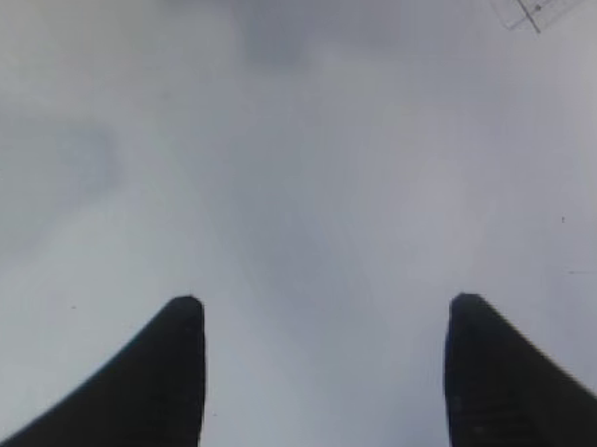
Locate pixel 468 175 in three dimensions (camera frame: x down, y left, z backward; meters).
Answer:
(-0.020, -0.069, -0.265)

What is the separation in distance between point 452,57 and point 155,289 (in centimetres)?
14.5

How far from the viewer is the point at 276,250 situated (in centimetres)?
25.7

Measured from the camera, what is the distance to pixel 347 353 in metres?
0.269

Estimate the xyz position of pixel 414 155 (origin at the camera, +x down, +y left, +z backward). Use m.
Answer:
(-0.027, -0.046, -0.260)

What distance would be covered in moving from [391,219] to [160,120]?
0.097 m

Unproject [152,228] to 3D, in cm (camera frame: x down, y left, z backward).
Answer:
(0.2, 5.4, -24.8)

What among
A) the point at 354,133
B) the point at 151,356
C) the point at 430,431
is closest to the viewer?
the point at 151,356

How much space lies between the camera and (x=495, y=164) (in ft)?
0.872

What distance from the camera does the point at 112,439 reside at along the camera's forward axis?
77mm

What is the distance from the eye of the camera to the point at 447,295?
27.2cm

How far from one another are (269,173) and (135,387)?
16.8 cm

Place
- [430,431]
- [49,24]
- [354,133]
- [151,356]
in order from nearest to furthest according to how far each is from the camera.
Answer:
[151,356], [49,24], [354,133], [430,431]

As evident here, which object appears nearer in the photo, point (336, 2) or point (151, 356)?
point (151, 356)

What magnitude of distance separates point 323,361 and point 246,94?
10.9cm

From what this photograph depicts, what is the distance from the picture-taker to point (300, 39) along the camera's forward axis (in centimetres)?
24.5

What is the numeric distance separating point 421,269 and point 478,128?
0.201 ft

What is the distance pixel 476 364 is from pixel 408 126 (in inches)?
6.59

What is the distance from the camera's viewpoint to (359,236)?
10.29 inches

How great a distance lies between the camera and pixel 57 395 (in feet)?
0.828

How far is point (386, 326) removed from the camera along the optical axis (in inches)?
10.61

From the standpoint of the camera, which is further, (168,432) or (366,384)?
(366,384)

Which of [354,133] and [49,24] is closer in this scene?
[49,24]
